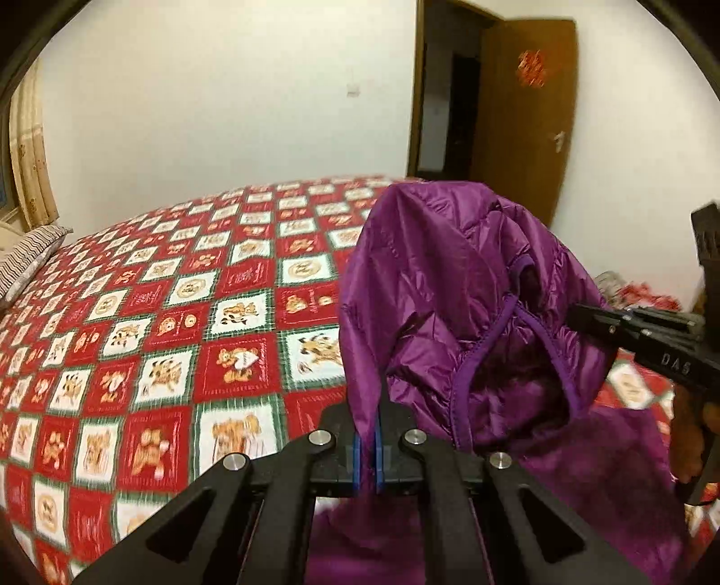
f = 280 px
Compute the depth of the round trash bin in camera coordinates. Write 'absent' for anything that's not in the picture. absent
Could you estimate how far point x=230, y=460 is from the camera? Around 0.06 m.
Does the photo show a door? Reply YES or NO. YES
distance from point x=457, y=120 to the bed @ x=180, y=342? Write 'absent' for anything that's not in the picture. Estimated: 4.06 m.
